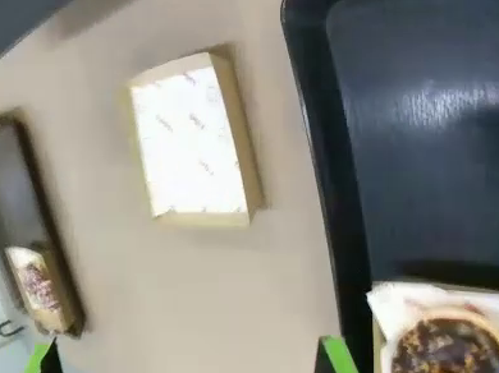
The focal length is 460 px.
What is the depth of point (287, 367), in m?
0.438
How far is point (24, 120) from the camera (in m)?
0.659
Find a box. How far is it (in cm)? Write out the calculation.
Position in the image: (191, 138)
Edge pixels: (172, 60), (213, 226)
Size in the image = sqrt((213 - 172)^2 + (226 - 60)^2) = 171 px
Actual size: about 15.3 cm
Depth = focal length * actual size / size in the image = 460 * 15.3 / 171 = 41.2 cm
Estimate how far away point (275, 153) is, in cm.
36.2
